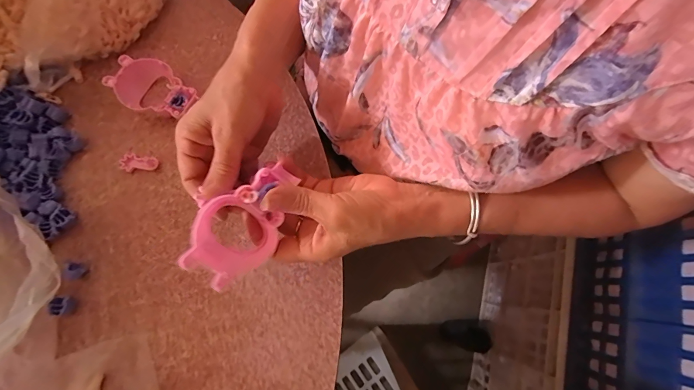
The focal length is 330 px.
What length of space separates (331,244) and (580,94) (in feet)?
0.607

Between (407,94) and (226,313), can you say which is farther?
(226,313)

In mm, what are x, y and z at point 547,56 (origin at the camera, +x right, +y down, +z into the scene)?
(102, -70, 168)

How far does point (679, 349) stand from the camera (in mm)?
415

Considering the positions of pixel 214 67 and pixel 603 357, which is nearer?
pixel 214 67

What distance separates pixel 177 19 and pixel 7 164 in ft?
0.795

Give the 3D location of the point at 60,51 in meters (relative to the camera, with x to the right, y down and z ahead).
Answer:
(-0.294, -0.147, 0.340)

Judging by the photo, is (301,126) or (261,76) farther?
(301,126)

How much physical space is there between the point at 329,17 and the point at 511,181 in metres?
0.182

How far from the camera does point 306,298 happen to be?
31.0 centimetres

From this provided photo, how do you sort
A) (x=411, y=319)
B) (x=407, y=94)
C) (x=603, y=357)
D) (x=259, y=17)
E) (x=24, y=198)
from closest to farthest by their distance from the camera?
(x=407, y=94) < (x=259, y=17) < (x=24, y=198) < (x=603, y=357) < (x=411, y=319)

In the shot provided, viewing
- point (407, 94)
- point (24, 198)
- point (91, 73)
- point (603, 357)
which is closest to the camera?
point (407, 94)

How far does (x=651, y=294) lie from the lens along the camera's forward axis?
0.476 m

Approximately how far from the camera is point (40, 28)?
0.345m

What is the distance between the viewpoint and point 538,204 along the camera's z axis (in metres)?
0.288

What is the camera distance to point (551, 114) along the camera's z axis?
0.627 ft

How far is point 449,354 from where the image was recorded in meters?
1.009

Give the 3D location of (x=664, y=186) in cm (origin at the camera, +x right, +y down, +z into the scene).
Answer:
(23.7, -0.6, 24.9)

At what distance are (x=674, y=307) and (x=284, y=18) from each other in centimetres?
59.2

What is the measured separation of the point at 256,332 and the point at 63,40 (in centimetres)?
35.6

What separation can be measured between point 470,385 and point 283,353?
881 mm

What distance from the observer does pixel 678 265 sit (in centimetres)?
44.7

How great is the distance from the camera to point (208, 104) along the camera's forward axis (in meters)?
0.258
